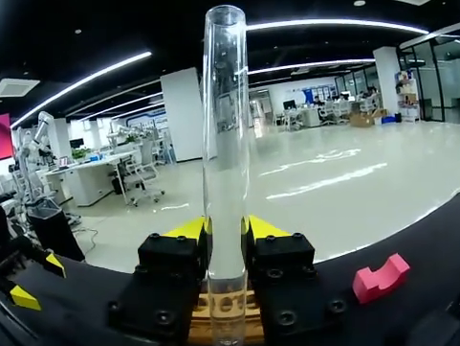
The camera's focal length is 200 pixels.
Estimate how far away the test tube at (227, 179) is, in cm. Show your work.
Real size ~ 2.1 cm
Edges: (203, 179), (248, 179)
Size in the image = 248 - 203 = 45 px
Depth = focal length * real size / size in the image = 200 * 2.1 / 45 = 9.3 cm
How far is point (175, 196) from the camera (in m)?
2.955
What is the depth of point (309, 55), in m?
5.058
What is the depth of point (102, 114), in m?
5.171
